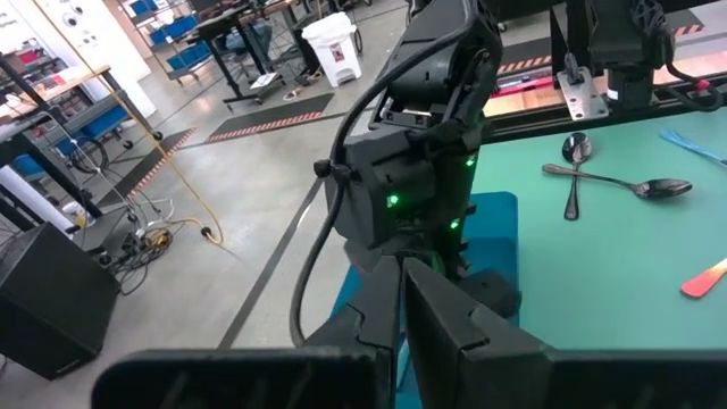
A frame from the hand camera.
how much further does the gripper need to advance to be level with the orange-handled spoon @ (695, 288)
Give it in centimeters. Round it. 20 centimeters
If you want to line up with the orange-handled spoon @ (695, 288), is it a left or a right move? right
